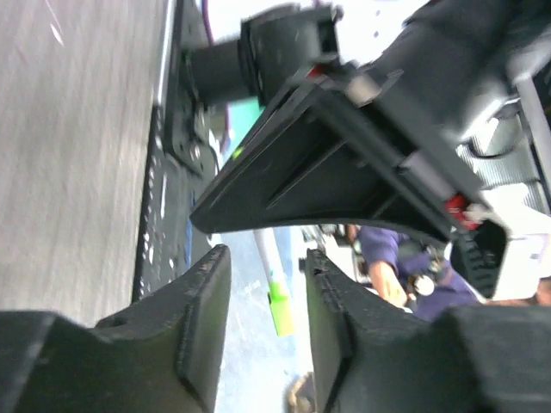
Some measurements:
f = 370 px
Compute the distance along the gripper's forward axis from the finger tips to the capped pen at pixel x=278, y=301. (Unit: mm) 8 mm along the approach axis.
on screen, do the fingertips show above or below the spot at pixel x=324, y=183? The fingertips appear below the spot at pixel x=324, y=183 in the photo.
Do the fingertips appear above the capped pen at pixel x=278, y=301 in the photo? Yes.
